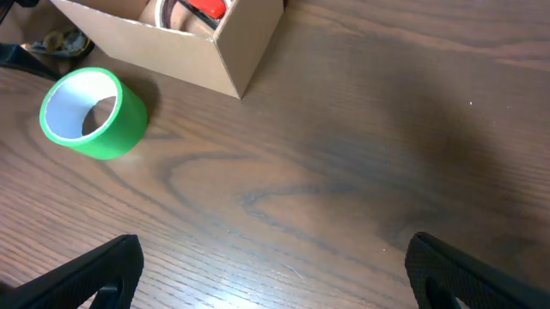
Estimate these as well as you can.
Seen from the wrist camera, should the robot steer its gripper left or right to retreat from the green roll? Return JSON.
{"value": "right"}
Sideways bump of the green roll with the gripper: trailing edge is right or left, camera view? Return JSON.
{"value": "right"}
